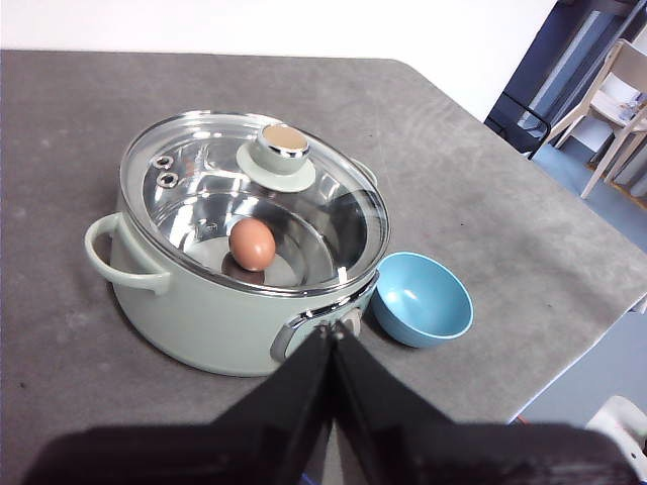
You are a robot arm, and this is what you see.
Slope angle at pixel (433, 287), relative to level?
55 deg

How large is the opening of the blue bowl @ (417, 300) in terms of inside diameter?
10.9 cm

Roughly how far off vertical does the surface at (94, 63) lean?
90 deg

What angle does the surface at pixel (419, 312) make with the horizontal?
28 deg

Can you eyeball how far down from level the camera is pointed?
41 deg

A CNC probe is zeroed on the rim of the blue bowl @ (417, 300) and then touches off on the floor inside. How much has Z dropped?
4.7 cm

